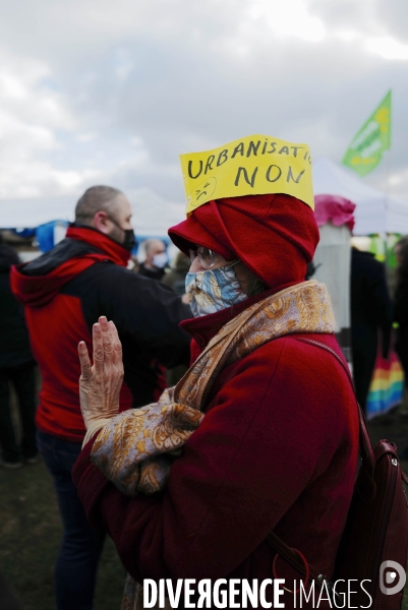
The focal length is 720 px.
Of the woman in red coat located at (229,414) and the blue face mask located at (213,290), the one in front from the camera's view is the woman in red coat.
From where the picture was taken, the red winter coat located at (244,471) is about 130 cm away.
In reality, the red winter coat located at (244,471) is 55 cm wide.
